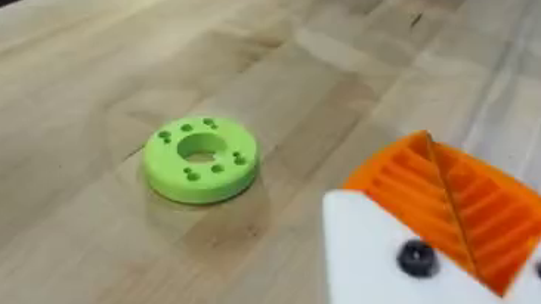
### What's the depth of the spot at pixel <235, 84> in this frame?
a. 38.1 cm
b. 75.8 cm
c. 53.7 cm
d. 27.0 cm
c

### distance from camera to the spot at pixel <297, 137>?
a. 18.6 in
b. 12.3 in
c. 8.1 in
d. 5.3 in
a

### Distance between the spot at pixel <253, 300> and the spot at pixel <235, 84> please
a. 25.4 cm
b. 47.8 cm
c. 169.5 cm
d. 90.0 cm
a

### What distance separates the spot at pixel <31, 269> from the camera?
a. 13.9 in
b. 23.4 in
a

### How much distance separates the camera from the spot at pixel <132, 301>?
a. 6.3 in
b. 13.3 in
b

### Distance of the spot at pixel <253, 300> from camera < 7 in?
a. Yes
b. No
b

